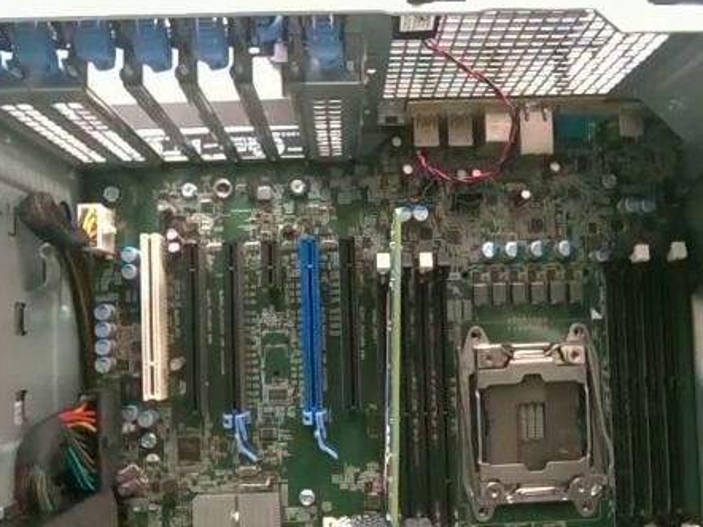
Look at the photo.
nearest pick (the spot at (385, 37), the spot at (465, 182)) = spot at (385, 37)
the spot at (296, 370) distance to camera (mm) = 334
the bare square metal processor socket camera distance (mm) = 329
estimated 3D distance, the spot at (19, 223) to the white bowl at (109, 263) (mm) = Not in frame.
